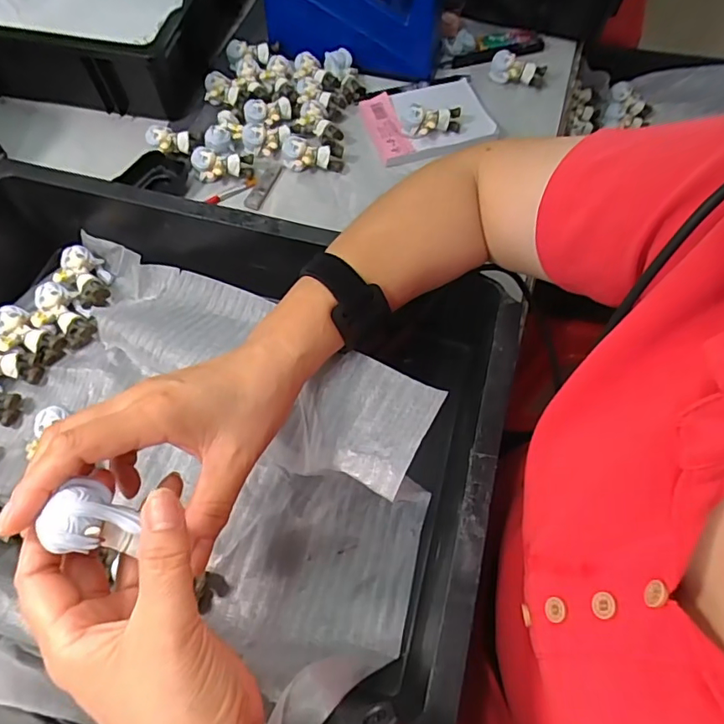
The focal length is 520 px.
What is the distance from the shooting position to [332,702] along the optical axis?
9.88 inches

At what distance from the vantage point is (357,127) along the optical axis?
53.6cm

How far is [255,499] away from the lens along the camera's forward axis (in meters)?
0.389

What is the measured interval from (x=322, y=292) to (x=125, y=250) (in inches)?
9.85

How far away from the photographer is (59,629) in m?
0.202

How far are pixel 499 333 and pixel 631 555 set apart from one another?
165mm

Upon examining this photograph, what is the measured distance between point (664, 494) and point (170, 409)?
0.228 meters

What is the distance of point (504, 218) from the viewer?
0.328m

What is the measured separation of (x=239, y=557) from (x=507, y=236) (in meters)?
0.286

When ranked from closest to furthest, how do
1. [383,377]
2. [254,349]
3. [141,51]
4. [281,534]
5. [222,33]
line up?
[254,349] → [383,377] → [281,534] → [141,51] → [222,33]

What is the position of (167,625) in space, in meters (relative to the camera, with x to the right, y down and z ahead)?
(-0.073, 0.099, 0.194)

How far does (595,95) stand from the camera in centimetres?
60.2

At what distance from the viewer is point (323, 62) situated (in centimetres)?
54.1

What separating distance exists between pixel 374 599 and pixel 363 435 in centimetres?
12.7

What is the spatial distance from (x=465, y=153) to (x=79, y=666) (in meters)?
0.345

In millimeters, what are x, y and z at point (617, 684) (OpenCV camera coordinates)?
(106, 134, 214)

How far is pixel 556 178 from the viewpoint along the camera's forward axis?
0.937ft

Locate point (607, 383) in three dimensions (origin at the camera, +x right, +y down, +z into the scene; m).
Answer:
(0.117, 0.010, 0.245)

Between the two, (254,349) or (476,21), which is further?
(476,21)

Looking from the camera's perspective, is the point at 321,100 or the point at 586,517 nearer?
the point at 586,517

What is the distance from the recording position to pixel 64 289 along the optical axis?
44.7cm

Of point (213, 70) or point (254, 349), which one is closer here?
point (254, 349)

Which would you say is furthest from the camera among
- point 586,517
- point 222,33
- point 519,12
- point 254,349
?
point 222,33
